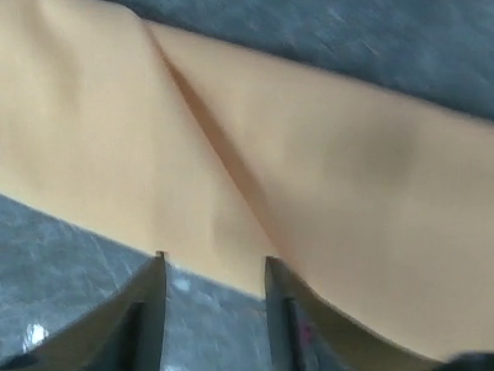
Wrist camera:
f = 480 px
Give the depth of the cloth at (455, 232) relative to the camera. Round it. 16 cm
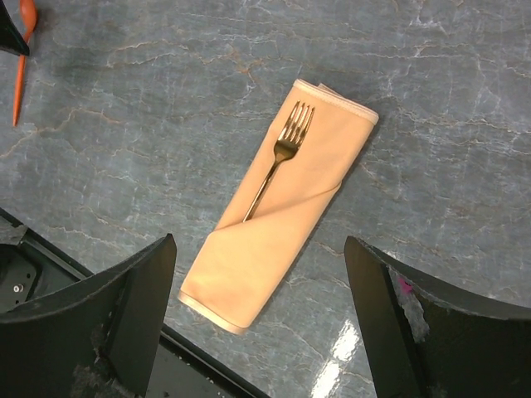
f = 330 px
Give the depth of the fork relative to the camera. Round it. 33 cm
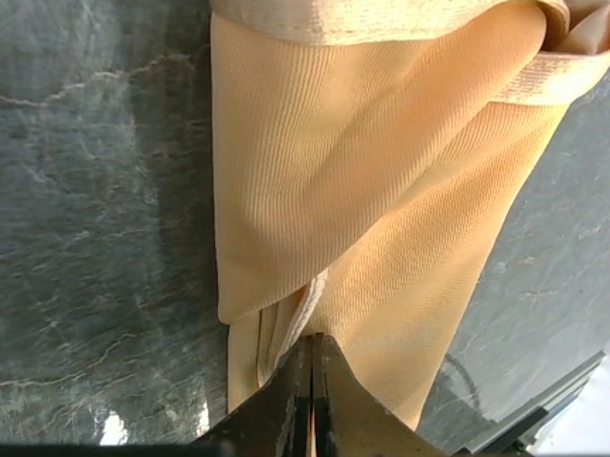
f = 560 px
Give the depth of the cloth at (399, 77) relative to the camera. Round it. 11 cm
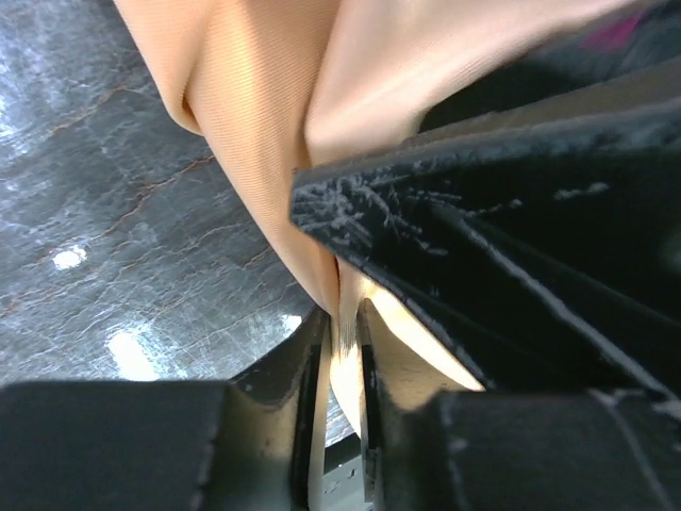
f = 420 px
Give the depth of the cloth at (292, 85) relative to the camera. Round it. 10 cm
